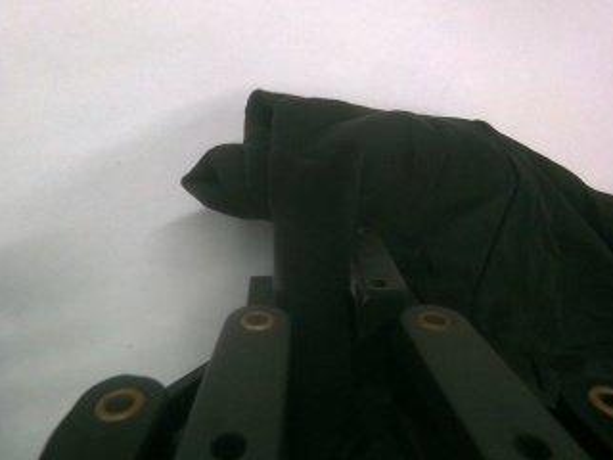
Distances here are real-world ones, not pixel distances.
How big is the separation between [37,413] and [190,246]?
0.07 m

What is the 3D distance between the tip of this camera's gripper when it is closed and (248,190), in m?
0.04

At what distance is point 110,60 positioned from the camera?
164mm

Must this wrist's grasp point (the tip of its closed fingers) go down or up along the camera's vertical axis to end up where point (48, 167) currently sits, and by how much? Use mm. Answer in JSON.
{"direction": "up", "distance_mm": 30}

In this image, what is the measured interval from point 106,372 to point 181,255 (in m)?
0.05

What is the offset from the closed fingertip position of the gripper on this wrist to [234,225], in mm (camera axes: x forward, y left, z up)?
(48, 31, 9)

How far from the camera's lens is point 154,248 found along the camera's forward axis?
14.9cm

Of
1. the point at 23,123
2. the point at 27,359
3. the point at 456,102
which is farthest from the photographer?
the point at 456,102

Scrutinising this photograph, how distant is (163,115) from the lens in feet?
0.54

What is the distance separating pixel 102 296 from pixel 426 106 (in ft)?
0.58

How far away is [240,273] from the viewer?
15.7cm

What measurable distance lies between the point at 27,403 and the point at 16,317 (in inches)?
1.06

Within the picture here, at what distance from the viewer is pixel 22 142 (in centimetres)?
14.3

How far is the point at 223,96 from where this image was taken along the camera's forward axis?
0.18 meters

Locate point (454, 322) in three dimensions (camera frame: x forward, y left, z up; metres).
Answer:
(0.073, -0.026, -0.016)

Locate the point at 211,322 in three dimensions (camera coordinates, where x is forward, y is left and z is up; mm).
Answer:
(148, 34, -33)

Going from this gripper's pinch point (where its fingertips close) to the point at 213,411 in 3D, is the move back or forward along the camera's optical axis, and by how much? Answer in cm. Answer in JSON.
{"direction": "back", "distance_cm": 6.1}

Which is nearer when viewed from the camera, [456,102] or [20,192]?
[20,192]

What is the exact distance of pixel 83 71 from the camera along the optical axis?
15.9 centimetres

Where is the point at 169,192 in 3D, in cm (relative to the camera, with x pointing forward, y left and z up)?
(15.7, 5.3, 1.4)

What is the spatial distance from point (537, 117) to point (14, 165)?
26.1 centimetres

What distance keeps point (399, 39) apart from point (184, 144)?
135 mm

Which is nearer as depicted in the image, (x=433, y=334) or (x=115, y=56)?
(x=433, y=334)

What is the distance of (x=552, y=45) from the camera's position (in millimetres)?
273

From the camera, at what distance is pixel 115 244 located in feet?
0.47

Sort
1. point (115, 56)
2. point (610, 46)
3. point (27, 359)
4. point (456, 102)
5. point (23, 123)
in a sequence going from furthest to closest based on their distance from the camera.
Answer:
1. point (610, 46)
2. point (456, 102)
3. point (115, 56)
4. point (23, 123)
5. point (27, 359)
